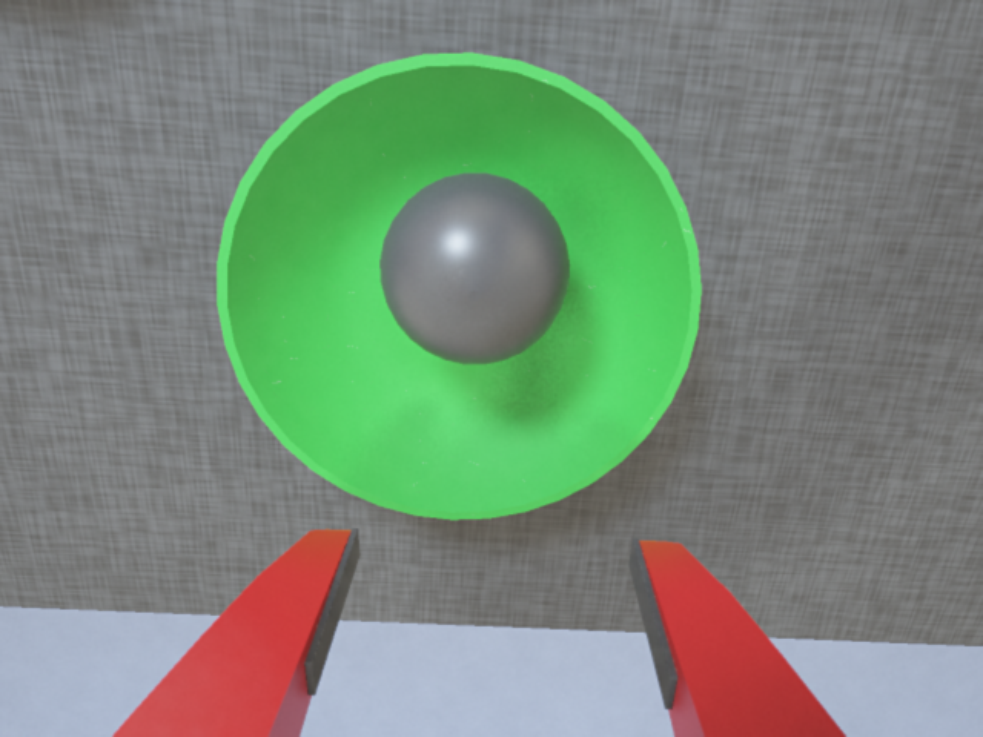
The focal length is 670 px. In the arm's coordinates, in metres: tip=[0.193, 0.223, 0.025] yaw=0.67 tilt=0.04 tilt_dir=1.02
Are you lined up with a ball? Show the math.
Ball: at (475, 269)
Going straight down, the gripper lands at: (489, 362)
Gap right in the picture ≈ -0.004 m
Gap up in the picture ≈ 0.035 m
Picture right, in the arm's axes = (cos(yaw), sin(yaw)) = (cos(0.67), sin(0.67)) = (0.784, 0.621)
Picture up, in the arm's axes = (-sin(yaw), cos(yaw)) = (-0.621, 0.784)
Move = gap right × picture right + gap up × picture up = -0.004 × (0.784, 0.621) + 0.035 × (-0.621, 0.784) = (-0.025, 0.025) m
New position = tip + move = (0.193, 0.223) + (-0.025, 0.025) = (0.168, 0.248) m
Distance to move = √((-0.025)² + 0.025²) = 0.035 m
Lined up (within 0.02 m)? 0.035 ≥ 0.02, so no
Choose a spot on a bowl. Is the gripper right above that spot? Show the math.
Bowl: at (354, 350)
Going straight down, the gripper lands at: (489, 362)
Gap right in the picture ≈ -0.050 m
Gap up in the picture ≈ -0.010 m
Picture right, in the arm's axes = (cos(yaw), sin(yaw)) = (cos(0.67), sin(0.67)) = (0.784, 0.621)
Picture up, in the arm's axes = (-sin(yaw), cos(yaw)) = (-0.621, 0.784)
Move = gap right × picture right + gap up × picture up = -0.050 × (0.784, 0.621) + (-0.010) × (-0.621, 0.784) = (-0.033, -0.039) m
New position = tip + move = (0.193, 0.223) + (-0.033, -0.039) = (0.160, 0.184) m
Distance to move = √((-0.033)² + (-0.039)²) = 0.051 m
Lined up (within 0.02 m)? 0.051 ≥ 0.02, so no
